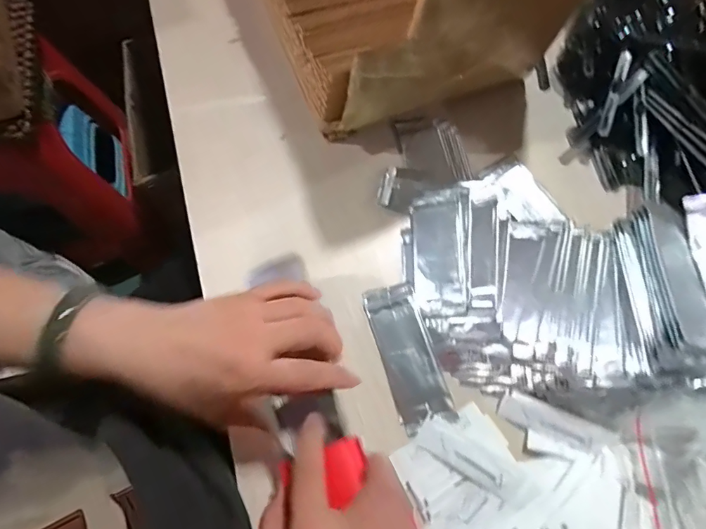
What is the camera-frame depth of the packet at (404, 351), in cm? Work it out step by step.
Edge pixels: (366, 291), (415, 434)
Real size across the line of sight ≈ 14.0 cm
Size in the image = √((415 − 366)² + (434 − 291)²) = 151 px
Focal length ≈ 440 px
Distance = focal length × real size ÷ size in the image = 440 × 14.0 ÷ 151 = 40.8 cm
